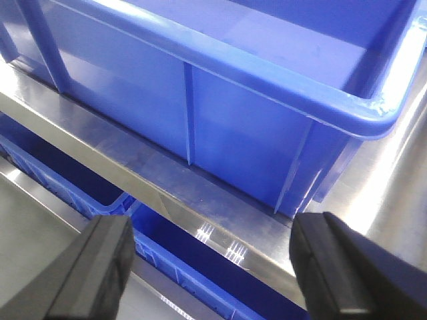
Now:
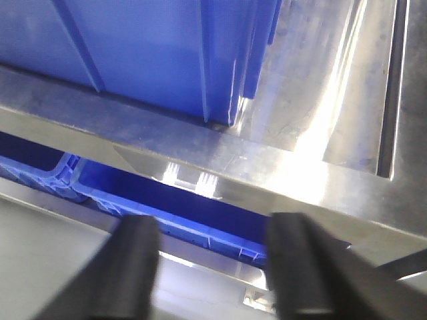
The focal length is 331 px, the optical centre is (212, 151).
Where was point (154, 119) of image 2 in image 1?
[232, 200]
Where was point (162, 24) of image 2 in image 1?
[266, 135]
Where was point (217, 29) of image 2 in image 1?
[311, 150]
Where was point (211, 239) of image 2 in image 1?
[236, 312]
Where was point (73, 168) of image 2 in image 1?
[126, 208]
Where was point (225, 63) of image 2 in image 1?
[309, 174]
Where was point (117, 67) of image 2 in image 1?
[213, 151]
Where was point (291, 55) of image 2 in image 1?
[359, 167]
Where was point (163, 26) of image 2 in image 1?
[267, 136]
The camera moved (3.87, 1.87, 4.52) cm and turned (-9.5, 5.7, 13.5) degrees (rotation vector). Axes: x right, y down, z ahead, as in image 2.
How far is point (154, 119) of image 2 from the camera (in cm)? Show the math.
Same point in image 1: (232, 200)
Lens distortion: small
Without the rotation = (232, 200) rotated by (9.5, -5.7, -13.5) degrees = (204, 143)
Disparity in x = 204 − 154 = 50 px
Pixels from centre = 204 − 212 = -8 px
Depth = (focal length × move right − pixels from centre × move ahead) / disparity = (331 × 3.87 − (-8) × 4.52) / 50 = (1280.97 − (-36.16)) / 50 = 1317.13 / 50 = 26.3 cm
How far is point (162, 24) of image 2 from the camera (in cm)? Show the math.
Same point in image 1: (266, 135)
Lens distortion: small
Without the rotation = (266, 135) rotated by (9.5, -5.7, -13.5) degrees = (222, 71)
Disparity in x = 222 − 162 = 60 px
Pixels from centre = 222 − 212 = 10 px
Depth = (focal length × move right − pixels from centre × move ahead) / disparity = (331 × 3.87 − 10 × 4.52) / 60 = (1280.97 − 45.2) / 60 = 1235.77 / 60 = 20.6 cm
